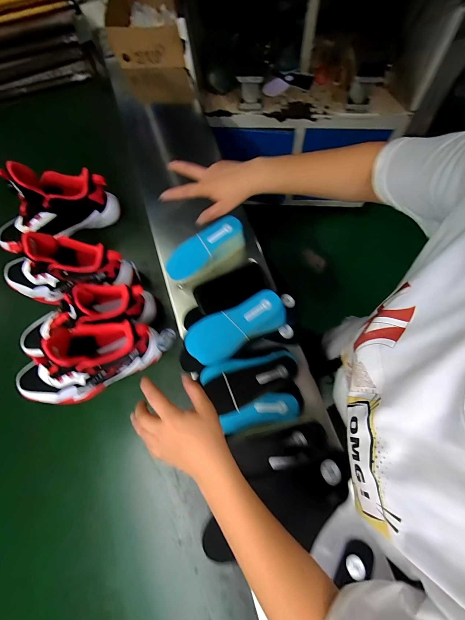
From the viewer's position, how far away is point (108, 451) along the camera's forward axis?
53.7 centimetres

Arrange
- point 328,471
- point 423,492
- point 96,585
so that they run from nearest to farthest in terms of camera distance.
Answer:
point 423,492
point 328,471
point 96,585

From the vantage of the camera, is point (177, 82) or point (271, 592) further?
point (177, 82)

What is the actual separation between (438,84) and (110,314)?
1402mm

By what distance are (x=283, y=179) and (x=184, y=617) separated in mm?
739

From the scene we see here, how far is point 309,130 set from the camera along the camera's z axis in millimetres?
949

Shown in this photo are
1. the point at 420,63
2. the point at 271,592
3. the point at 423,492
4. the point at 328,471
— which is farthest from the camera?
the point at 420,63

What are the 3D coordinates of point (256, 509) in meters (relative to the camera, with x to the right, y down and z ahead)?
(0.024, 0.196, 0.243)

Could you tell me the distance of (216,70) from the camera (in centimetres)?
87.8

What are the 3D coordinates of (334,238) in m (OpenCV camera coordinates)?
(0.524, -0.361, 1.283)

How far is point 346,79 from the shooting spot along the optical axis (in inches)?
35.83

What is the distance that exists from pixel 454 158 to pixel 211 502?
1.306ft

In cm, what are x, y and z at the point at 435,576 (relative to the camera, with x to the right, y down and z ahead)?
(13.8, 18.1, 16.0)

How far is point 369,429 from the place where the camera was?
231mm

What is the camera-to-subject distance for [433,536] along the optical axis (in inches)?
6.68

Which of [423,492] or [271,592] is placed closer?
[423,492]

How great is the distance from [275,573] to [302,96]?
121.9 cm

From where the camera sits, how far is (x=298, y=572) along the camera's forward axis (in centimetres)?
22.1

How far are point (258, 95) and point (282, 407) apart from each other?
98.8 centimetres

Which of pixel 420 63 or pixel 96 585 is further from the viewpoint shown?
pixel 420 63

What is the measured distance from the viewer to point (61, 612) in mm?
445

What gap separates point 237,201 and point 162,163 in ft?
2.70

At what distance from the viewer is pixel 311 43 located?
94.7cm
